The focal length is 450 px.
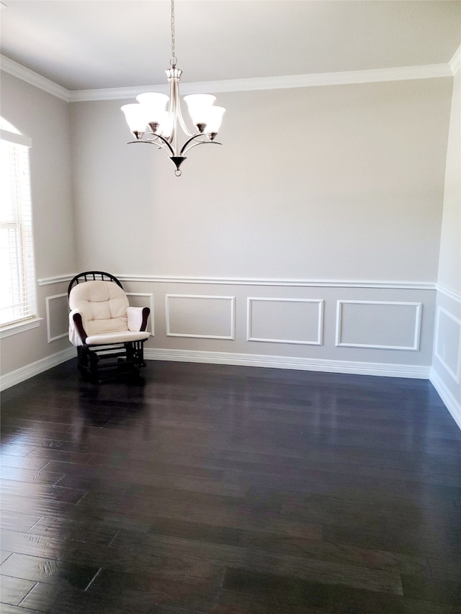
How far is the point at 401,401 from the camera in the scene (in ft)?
12.1

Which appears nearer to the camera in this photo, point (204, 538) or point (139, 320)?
point (204, 538)

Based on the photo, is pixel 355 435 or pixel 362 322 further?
pixel 362 322

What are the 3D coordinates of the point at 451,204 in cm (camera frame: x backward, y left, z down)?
(-376, -186, -86)

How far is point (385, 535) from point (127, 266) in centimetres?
363

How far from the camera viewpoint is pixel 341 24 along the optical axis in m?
3.04

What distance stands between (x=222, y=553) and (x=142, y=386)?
7.39ft

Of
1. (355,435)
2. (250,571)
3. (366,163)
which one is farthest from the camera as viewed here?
(366,163)

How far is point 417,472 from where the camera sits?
2611mm

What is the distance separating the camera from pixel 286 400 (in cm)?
370

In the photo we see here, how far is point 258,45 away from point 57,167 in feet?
7.76

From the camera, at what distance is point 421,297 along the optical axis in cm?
416

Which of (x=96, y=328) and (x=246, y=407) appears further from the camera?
(x=96, y=328)

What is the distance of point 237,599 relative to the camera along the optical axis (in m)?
1.71

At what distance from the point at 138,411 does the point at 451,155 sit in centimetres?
336

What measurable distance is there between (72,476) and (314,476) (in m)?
1.39

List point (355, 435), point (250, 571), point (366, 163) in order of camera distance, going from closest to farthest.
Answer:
point (250, 571)
point (355, 435)
point (366, 163)

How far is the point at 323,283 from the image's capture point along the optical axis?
14.2 ft

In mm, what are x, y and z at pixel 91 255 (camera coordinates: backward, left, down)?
(-4898, 1527, -560)

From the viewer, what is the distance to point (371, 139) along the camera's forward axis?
408cm

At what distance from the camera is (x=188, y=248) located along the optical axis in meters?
4.64

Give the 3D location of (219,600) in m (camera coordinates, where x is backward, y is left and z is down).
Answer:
(-1.71, 0.04, 1.12)

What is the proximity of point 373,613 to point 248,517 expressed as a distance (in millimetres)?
717
